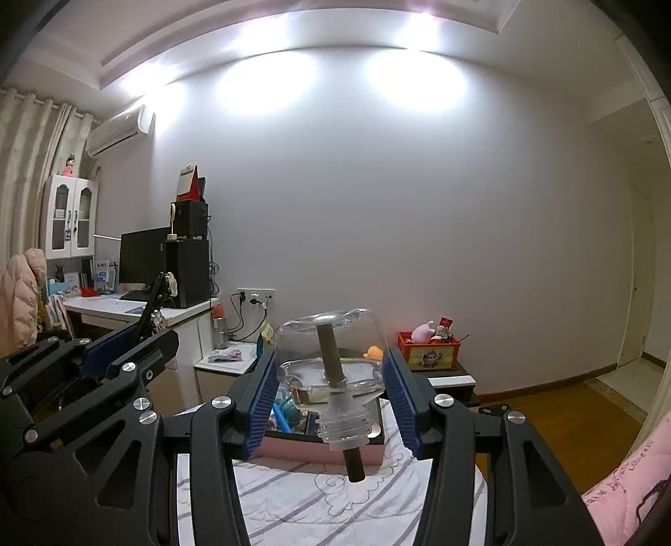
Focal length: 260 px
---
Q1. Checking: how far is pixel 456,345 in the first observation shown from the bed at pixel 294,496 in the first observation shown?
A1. 48.2 in.

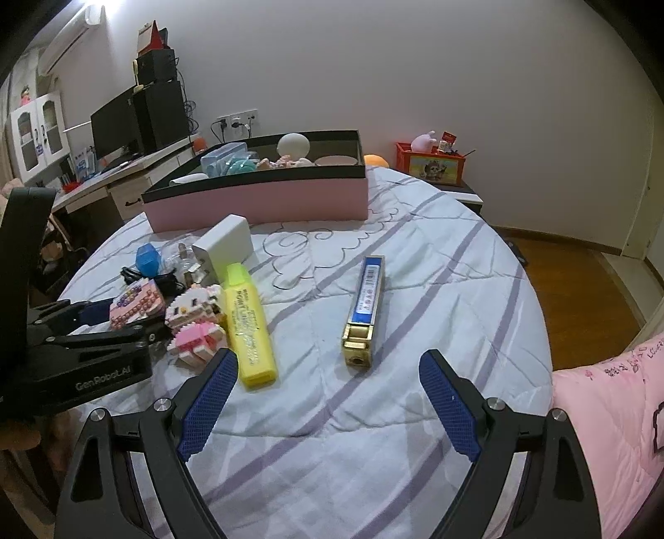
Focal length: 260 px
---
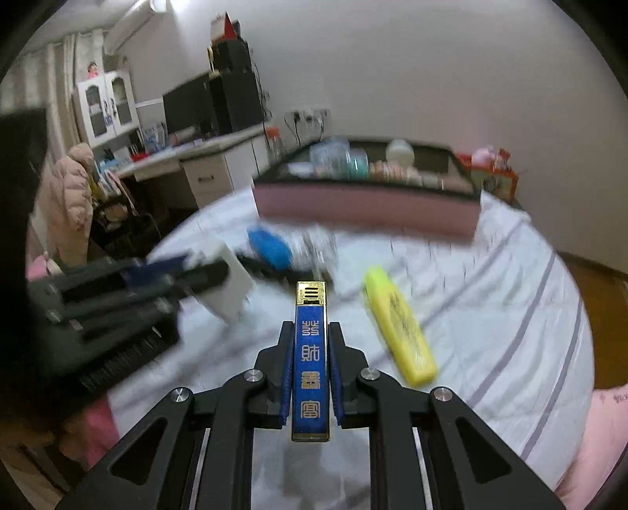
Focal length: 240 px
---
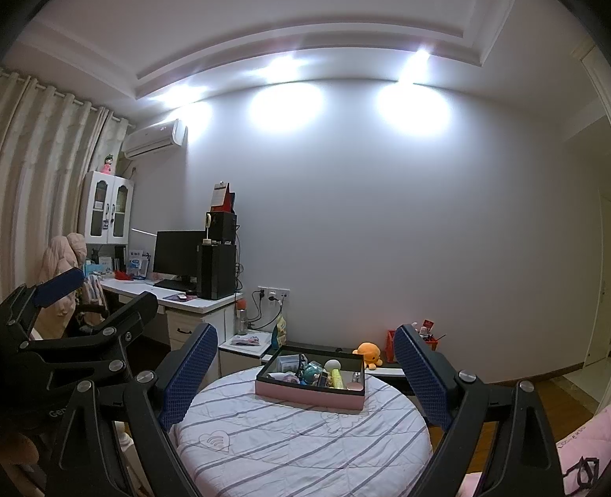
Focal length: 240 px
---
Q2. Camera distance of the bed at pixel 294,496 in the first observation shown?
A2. 10.3 in.

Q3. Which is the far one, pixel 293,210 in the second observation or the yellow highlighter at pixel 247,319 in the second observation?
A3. Pixel 293,210 in the second observation.

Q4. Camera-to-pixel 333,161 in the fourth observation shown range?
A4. 66.7 in.

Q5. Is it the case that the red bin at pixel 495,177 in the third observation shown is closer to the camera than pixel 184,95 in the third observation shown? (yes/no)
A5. Yes.

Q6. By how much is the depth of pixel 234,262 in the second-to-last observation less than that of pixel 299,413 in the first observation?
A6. 10.2 in.

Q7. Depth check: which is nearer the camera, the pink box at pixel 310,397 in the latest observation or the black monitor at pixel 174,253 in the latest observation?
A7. The pink box.

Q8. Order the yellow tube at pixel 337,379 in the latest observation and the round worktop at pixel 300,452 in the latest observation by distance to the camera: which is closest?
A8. The round worktop.

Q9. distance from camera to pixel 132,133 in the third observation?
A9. 62.8 in.

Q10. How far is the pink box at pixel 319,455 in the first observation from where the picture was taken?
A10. 13.0 in.

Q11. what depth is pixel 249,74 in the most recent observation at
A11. 65.4 in.

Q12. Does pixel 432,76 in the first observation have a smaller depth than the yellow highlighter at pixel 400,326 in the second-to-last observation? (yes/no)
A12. No.

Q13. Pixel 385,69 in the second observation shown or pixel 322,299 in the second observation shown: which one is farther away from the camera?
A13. Pixel 385,69 in the second observation shown.

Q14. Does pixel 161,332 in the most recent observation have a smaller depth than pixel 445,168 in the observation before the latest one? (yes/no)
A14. No.

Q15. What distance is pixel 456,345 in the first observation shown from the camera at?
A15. 49.1 in.

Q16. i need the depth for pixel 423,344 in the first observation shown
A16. 50.5 in.

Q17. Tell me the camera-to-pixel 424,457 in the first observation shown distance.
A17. 2.4 in.

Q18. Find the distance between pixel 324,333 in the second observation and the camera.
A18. 6.1 in.

